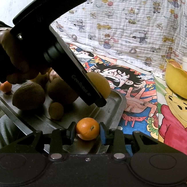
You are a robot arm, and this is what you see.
(1) How far away does the small orange @ x=88, y=128 sit from the point where this was shot? (in millimetres)
Solution: ~123 mm
(2) Give me the range from the camera to pixel x=79, y=9. (in millimetres)
Solution: ~428 mm
(3) What is the distance between the camera and the tray @ x=115, y=109? (in millimetres)
Solution: ~215 mm
(4) pixel x=25, y=60 vs pixel x=67, y=36, which is further away
Solution: Pixel x=67, y=36
(5) pixel x=105, y=133 vs pixel x=82, y=149, which is further away
Solution: Pixel x=82, y=149
